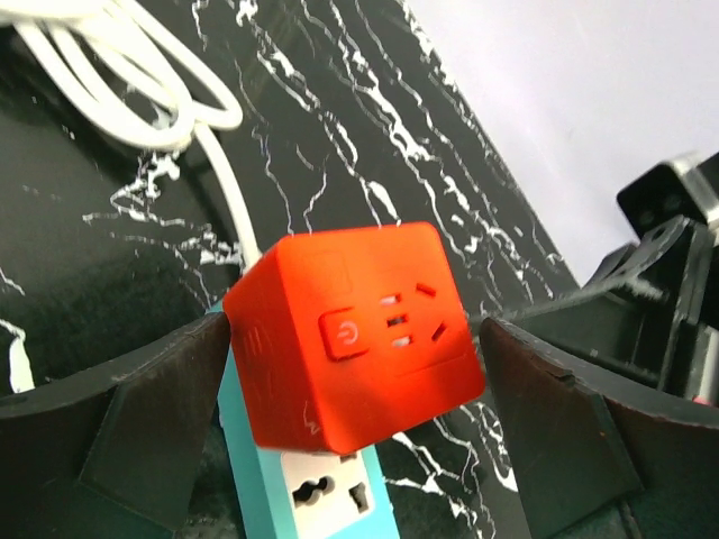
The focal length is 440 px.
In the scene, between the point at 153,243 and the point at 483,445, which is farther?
the point at 483,445

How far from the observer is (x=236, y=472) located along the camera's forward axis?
170 millimetres

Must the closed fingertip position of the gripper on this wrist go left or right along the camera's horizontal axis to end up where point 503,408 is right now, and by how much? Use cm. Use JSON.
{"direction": "right", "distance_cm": 4.4}

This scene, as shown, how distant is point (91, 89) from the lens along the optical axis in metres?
0.17

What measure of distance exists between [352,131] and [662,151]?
0.801ft

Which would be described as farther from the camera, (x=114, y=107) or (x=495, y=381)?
(x=114, y=107)

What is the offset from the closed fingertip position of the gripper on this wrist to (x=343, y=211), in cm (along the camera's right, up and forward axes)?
(-0.8, 5.5, 10.3)

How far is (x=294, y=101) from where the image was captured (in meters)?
0.26

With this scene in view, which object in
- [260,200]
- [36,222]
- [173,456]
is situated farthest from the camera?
[260,200]

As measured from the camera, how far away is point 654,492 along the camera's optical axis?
6.5cm

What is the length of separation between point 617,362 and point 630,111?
0.826 ft

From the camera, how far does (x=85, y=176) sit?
0.18 meters

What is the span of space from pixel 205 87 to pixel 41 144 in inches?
3.30

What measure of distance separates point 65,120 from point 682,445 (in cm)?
22.7

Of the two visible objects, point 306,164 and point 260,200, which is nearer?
point 260,200

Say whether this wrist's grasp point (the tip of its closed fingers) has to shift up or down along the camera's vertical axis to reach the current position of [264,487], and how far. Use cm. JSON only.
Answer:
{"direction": "down", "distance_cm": 5.5}

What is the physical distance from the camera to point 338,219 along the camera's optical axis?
9.77 inches

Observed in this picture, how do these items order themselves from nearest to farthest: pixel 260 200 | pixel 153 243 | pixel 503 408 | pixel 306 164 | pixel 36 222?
pixel 503 408, pixel 36 222, pixel 153 243, pixel 260 200, pixel 306 164

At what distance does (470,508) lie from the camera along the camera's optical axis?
0.23 m

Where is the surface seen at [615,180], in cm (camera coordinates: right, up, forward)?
(21.0, 7.7, 36.0)

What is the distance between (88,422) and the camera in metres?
0.07

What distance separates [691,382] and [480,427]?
0.406 ft

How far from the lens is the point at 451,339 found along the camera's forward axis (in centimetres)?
13.5

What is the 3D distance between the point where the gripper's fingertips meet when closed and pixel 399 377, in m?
0.03

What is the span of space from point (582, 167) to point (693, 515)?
0.36 metres

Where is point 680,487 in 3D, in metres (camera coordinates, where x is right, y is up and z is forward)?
(0.044, -0.030, 0.060)

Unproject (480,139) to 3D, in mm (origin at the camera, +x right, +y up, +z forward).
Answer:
(98, 110, 360)
